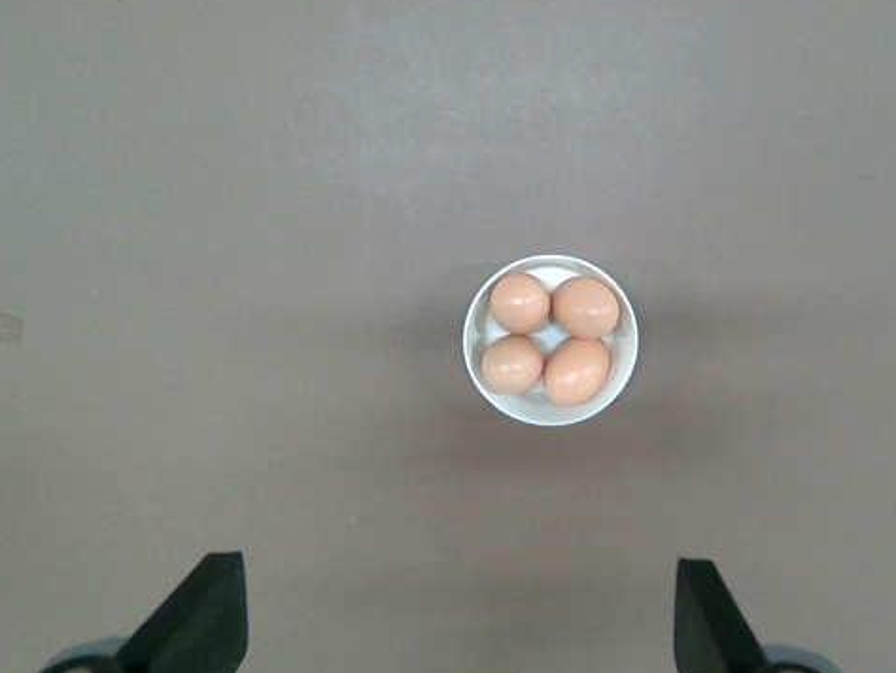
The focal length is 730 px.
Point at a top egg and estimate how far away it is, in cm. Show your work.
Position in the image: (520, 295)
Opposite edges: (490, 303), (549, 303)
Apparent span = 549 - 490 = 59 px
Physical span ≈ 4.0 cm
Depth = focal length × physical span / apparent span = 730 × 4.0 / 59 = 49.5 cm
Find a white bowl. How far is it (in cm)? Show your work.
Position in the image: (530, 407)
Opposite edges: (464, 341), (637, 341)
Apparent span = 637 - 464 = 173 px
Physical span ≈ 12.1 cm
Depth = focal length × physical span / apparent span = 730 × 12.1 / 173 = 51.1 cm
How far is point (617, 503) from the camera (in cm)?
57.0
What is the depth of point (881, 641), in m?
0.58
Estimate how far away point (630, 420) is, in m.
0.56
